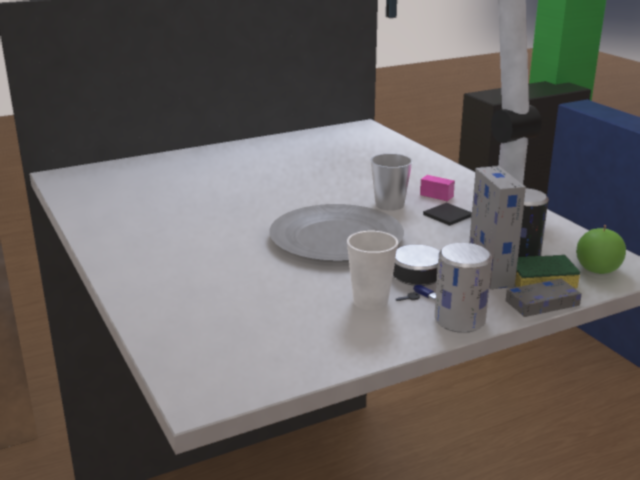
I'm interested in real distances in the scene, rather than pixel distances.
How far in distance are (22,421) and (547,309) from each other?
166.3 cm

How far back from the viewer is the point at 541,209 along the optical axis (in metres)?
1.273

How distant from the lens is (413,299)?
1233 millimetres

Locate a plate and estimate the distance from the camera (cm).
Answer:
(329, 229), 145.9 cm

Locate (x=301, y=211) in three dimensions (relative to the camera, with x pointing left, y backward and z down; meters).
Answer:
(0.034, -1.507, -0.053)

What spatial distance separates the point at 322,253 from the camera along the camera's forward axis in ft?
4.458

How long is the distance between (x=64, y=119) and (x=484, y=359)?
161.3cm

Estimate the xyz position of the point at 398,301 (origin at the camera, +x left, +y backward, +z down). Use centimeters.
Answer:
(-11.9, -123.1, 9.3)

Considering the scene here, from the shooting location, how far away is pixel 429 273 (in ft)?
4.146

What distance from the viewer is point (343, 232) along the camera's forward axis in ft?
4.748

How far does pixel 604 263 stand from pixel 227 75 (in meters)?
0.969

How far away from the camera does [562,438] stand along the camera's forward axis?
234.3 centimetres

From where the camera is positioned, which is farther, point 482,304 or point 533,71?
point 533,71

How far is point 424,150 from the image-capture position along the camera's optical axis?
1.861 metres

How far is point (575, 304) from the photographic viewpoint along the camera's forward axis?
1214 millimetres

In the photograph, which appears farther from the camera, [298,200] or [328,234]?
[298,200]

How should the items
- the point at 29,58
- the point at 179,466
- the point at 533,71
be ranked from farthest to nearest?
the point at 533,71, the point at 179,466, the point at 29,58

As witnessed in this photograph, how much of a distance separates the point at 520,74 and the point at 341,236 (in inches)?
16.91
